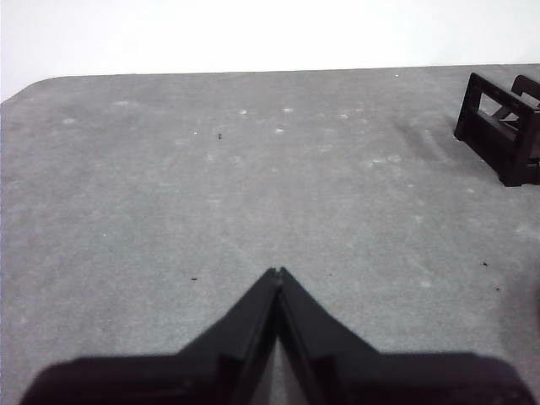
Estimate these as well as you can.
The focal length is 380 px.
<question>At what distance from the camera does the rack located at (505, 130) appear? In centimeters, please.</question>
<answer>38.7 centimeters</answer>
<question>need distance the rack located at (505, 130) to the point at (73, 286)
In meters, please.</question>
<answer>0.415 meters</answer>
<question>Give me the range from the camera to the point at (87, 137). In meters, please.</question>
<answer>0.485 meters</answer>
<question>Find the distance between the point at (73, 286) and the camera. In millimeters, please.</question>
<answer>280 millimeters</answer>
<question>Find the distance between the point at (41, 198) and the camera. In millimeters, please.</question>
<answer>374 millimeters</answer>
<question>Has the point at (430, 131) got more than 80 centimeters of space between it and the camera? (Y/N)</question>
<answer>N</answer>
